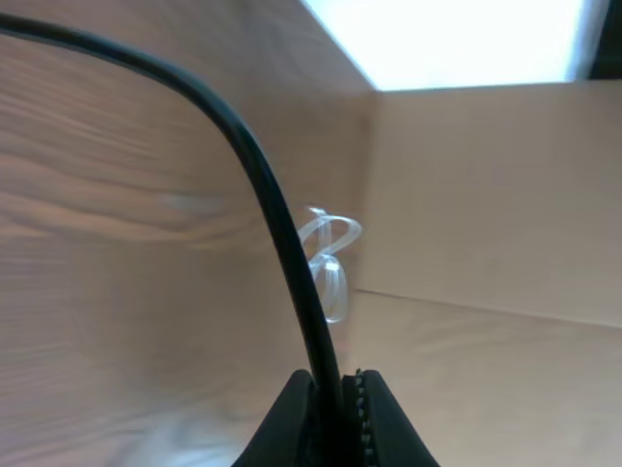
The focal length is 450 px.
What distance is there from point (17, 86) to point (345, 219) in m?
0.582

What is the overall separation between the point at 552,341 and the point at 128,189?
2.324 feet

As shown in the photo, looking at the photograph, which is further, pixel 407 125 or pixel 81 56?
pixel 407 125

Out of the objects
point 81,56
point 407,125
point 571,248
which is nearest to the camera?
point 81,56

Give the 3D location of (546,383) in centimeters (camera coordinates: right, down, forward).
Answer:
(40.6, 25.8, 74.7)

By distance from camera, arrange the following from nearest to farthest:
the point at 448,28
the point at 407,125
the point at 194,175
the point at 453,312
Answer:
the point at 194,175 < the point at 448,28 < the point at 453,312 < the point at 407,125

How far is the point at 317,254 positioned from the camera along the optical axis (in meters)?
0.732

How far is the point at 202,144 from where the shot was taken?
469 mm

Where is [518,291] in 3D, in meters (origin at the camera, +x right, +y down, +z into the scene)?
(0.369, 0.103, 0.776)

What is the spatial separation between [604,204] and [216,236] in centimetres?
64.0

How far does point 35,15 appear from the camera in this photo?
310 millimetres

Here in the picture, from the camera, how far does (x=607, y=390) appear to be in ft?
2.316

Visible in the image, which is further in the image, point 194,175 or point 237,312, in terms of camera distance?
point 237,312

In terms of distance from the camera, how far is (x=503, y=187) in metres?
0.799

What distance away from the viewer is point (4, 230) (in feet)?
1.005

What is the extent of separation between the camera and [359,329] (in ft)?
2.955

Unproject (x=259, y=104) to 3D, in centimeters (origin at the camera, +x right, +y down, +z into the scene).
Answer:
(-6.1, -15.6, 55.1)

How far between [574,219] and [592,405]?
0.312 metres

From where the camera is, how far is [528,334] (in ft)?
2.506

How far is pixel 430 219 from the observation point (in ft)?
2.801

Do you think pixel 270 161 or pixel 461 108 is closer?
pixel 270 161

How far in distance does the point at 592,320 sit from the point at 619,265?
102mm

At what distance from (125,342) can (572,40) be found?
72.8cm
